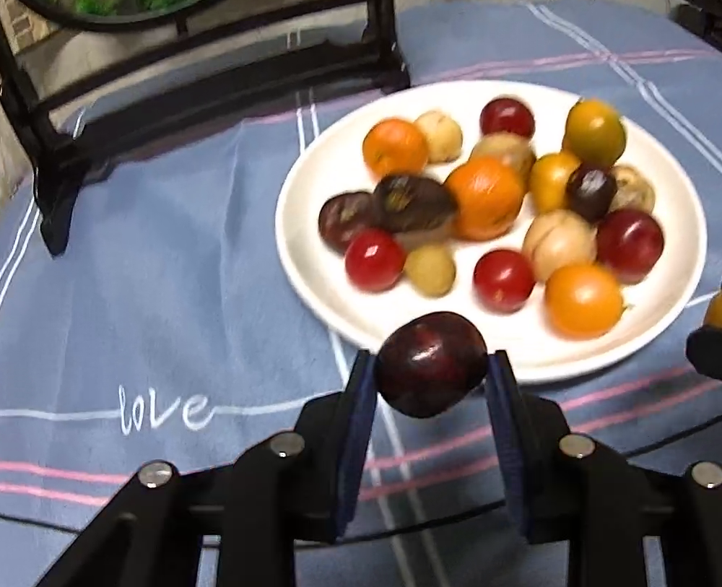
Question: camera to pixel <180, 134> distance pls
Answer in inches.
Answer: 15.5 in, roughly.

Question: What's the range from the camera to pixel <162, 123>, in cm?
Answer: About 35.3 cm from the camera.

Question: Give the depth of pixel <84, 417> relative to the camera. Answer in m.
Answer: 0.222 m or so.

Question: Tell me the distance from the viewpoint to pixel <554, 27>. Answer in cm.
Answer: Around 40.8 cm.

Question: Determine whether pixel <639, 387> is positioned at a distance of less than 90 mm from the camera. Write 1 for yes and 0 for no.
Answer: 0

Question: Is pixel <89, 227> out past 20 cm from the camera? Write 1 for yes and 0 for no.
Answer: 1

